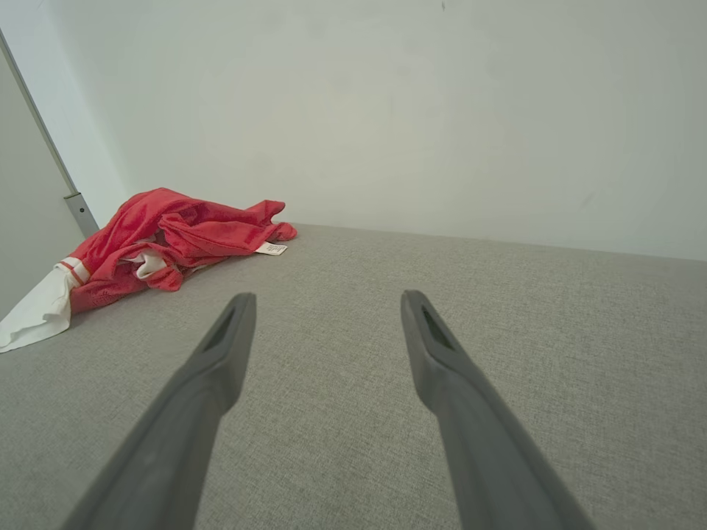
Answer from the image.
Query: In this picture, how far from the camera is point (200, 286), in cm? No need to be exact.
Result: Roughly 38 cm.
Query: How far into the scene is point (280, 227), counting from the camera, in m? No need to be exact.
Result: About 0.47 m.
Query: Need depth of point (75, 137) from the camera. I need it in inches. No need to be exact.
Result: 38 in.
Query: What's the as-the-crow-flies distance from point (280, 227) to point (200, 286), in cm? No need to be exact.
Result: Looks like 13 cm.
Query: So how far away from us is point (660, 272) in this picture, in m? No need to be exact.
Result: Maybe 0.29 m.
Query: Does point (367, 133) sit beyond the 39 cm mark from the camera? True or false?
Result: True
